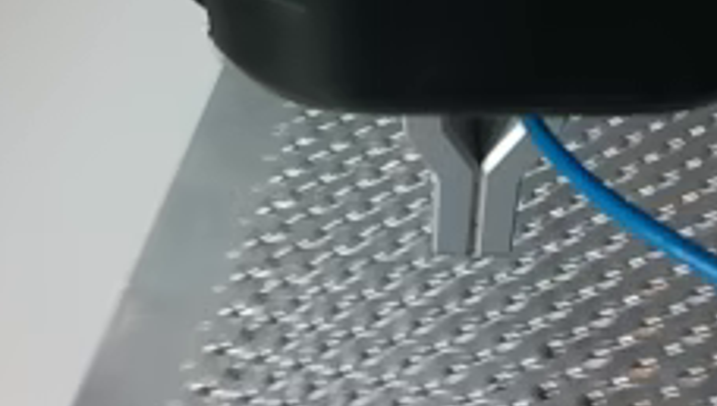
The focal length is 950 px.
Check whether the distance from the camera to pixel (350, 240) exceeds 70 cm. No
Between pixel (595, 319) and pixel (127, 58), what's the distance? Approximately 32.9 cm.
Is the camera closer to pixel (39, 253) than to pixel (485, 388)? No
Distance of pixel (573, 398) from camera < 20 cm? No
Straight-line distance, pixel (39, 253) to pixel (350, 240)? Looks like 17.3 cm.
